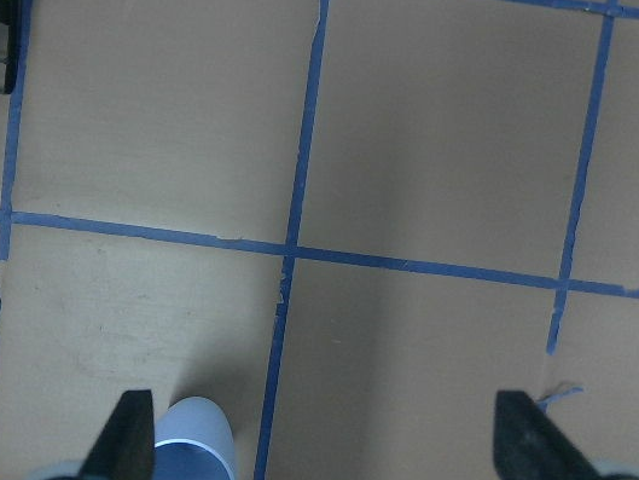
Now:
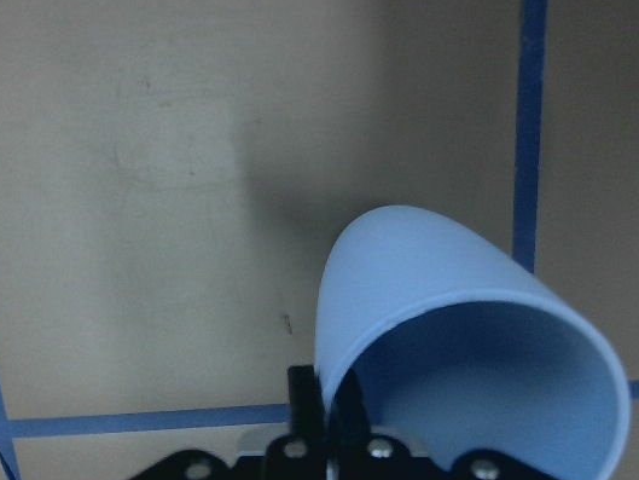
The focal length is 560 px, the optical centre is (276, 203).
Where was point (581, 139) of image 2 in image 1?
[296, 390]
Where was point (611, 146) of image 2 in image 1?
[309, 395]
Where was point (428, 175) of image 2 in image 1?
[223, 393]
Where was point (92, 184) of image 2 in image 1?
[63, 368]
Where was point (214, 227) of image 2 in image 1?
[117, 400]
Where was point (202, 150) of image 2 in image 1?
[119, 362]
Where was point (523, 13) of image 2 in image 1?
[274, 330]
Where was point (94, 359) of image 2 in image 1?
[40, 456]
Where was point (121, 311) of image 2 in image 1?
[60, 433]
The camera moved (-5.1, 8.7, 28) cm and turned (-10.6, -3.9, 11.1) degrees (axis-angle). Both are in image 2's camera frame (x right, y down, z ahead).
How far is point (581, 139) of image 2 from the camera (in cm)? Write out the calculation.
Same point in image 1: (296, 390)
Lens distortion: small
Corrected for the turn = (296, 390) rotated by (10.6, 3.9, -11.1) degrees = (357, 271)
Parallax in x = 357 - 581 = -224 px
Pixels from centre = 357 - 276 = 81 px
Depth = (focal length * move right - pixels from centre * move ahead) / parallax = (560 * (-5.1) - 81 * 28) / (-224) = (-2856 - 2268) / (-224) = -5124 / (-224) = 22.9 cm
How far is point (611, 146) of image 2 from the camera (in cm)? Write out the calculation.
Same point in image 1: (309, 395)
Lens distortion: small
Corrected for the turn = (309, 395) rotated by (10.6, 3.9, -11.1) degrees = (370, 274)
Parallax in x = 370 - 611 = -241 px
Pixels from centre = 370 - 276 = 94 px
Depth = (focal length * move right - pixels from centre * move ahead) / parallax = (560 * (-5.1) - 94 * 28) / (-241) = (-2856 - 2632) / (-241) = -5488 / (-241) = 22.8 cm
